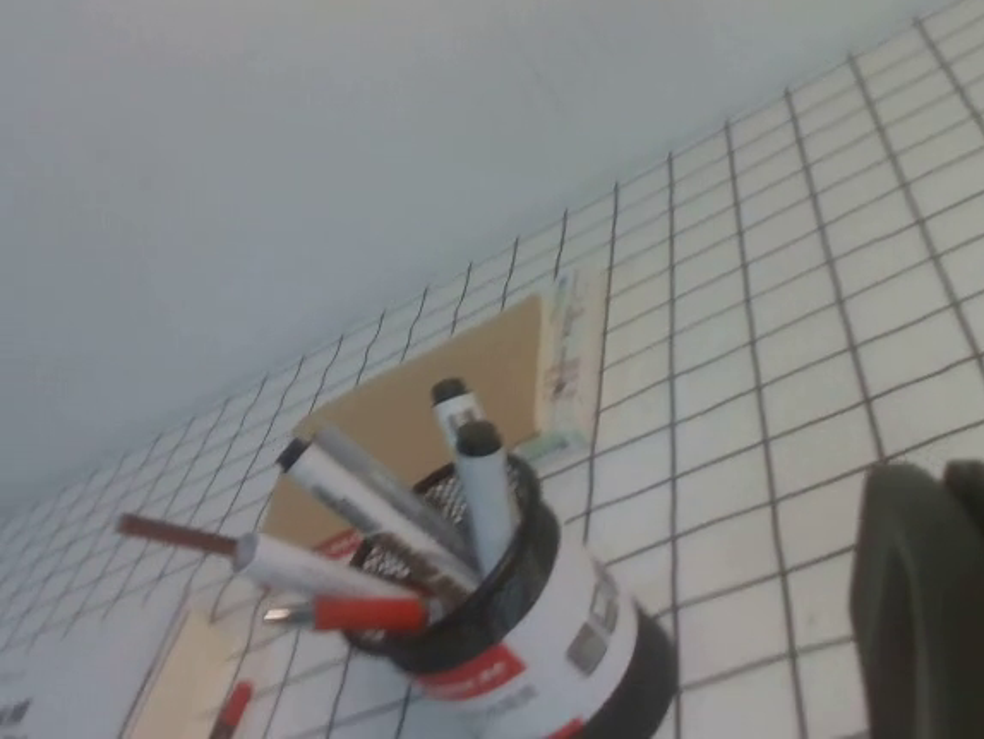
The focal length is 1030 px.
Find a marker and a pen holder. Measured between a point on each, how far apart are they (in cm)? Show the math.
Marker: at (482, 455), depth ≈ 32.4 cm
Pen holder: at (551, 652), depth ≈ 35.2 cm
Difference across the image ≈ 7.3 cm
Depth difference = 35.2 - 32.4 = 2.8 cm
Total distance = √(difference across the image² + depth difference²) = √(7.3² + 2.8²) = 7.8 cm
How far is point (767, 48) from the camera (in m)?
0.734
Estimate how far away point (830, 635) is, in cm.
36.6
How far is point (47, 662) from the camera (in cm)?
65.0
